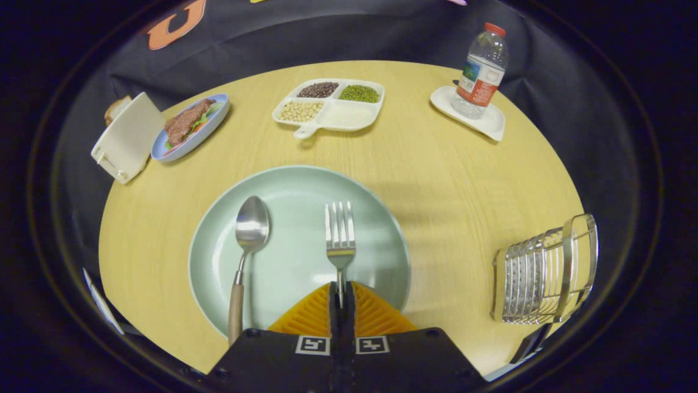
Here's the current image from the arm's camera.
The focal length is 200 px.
Give an estimate of the distance between the spoon at (245, 249) and the pale green plate at (293, 185). Going straight from the spoon at (245, 249) to the pale green plate at (293, 185) covers 87 mm.
Please report the distance between the lens and the white divided dish at (342, 118). The distance from the camera to the white divided dish at (342, 118) is 250 mm.
Compute the depth difference, the blue oval dish at (220, 106) minus the fork at (340, 238). Taking the fork at (340, 238) as the reference, the blue oval dish at (220, 106) is farther away by 121 mm.
Which is closer to the camera if you compare the round wooden table at (451, 188) and the small white tray at (487, 125)? Weighing the round wooden table at (451, 188) against the small white tray at (487, 125) for camera distance, the nearer is the round wooden table.
Estimate how far from the lens the pale green plate at (293, 185) is. Along the camera's viewing axis, the pale green plate at (293, 185) is 193 mm out.
What's the camera's distance to the spoon at (245, 249)? The camera is separated from the spoon at (245, 249) by 159 mm.
In this image, which is closer: point (185, 224) or point (224, 272)? In the depth comparison of point (185, 224) and point (224, 272), the closer one is point (224, 272).
Seen from the camera, which is farther off, point (438, 215) or point (340, 97)? Comparing point (438, 215) with point (340, 97), the object at greater depth is point (340, 97).
